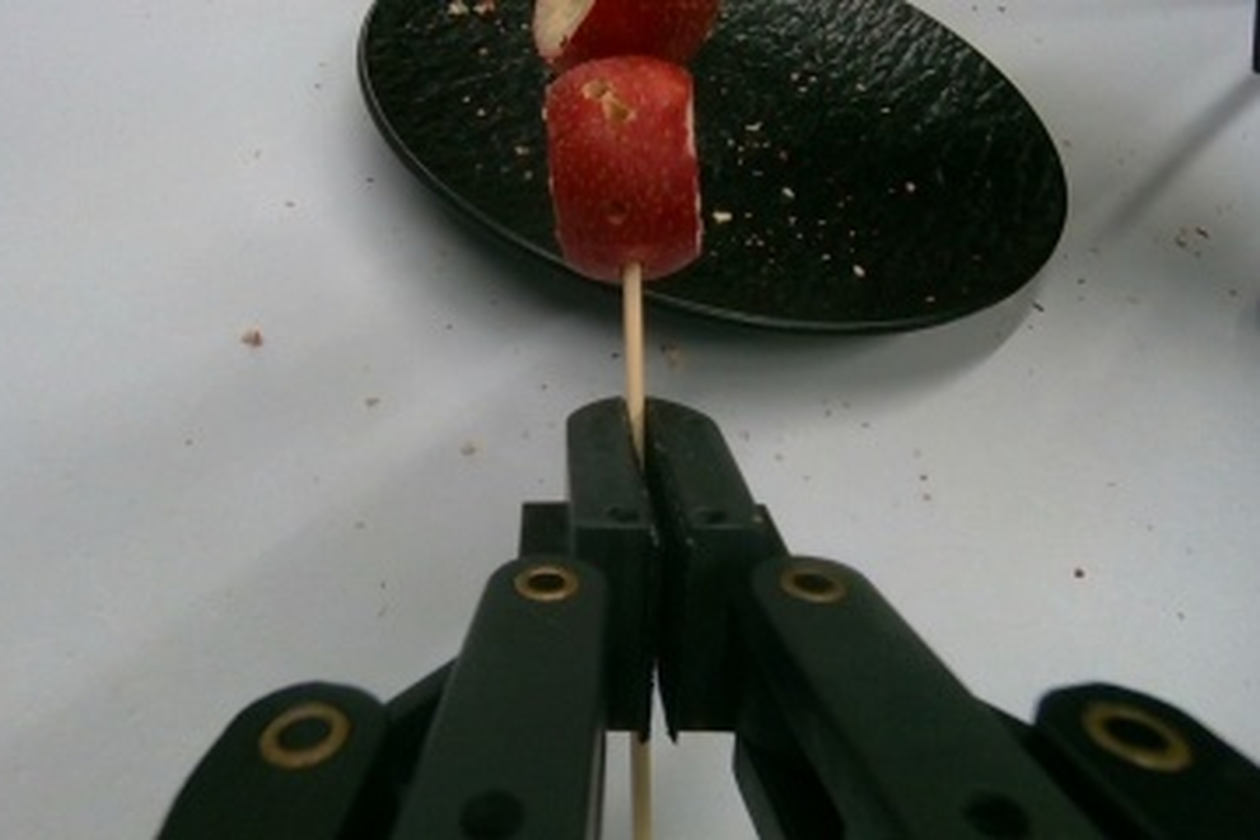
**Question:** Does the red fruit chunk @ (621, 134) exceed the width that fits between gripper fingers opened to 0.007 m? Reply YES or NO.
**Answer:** YES

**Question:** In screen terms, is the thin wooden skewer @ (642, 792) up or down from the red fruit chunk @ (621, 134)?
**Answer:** down

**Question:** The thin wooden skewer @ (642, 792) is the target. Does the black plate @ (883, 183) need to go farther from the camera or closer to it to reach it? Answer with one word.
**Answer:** closer

